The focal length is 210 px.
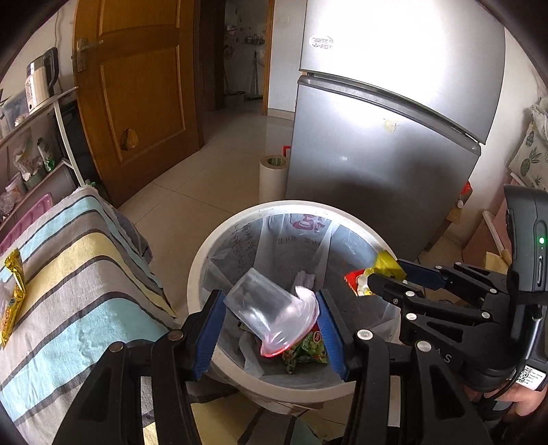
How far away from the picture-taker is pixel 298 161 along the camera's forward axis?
1.795ft

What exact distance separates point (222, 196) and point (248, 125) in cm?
119.7

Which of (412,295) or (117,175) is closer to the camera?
(412,295)

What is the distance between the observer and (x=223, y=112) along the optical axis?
7.138ft

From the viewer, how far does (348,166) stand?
1.573 ft

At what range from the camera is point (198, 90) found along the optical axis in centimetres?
108.8

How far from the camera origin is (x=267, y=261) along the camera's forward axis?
0.316m

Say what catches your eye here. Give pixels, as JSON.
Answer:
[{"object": "clear plastic cup", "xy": [271, 312]}, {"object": "striped bed", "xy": [79, 274]}, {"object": "gold wrapper", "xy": [17, 296]}]

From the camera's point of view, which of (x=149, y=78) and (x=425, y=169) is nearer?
(x=425, y=169)

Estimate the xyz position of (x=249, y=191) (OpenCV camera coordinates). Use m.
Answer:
(-0.119, -0.250, 1.081)

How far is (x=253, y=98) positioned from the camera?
2.710m

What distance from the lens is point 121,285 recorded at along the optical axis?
155 mm

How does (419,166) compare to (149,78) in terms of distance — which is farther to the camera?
(149,78)

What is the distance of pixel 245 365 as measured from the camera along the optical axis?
0.178 m

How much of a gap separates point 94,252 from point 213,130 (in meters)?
1.883

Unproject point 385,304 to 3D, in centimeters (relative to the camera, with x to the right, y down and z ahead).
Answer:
(13.7, 7.8, 21.9)

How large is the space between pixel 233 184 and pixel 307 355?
3.318ft

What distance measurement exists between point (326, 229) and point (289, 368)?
199mm
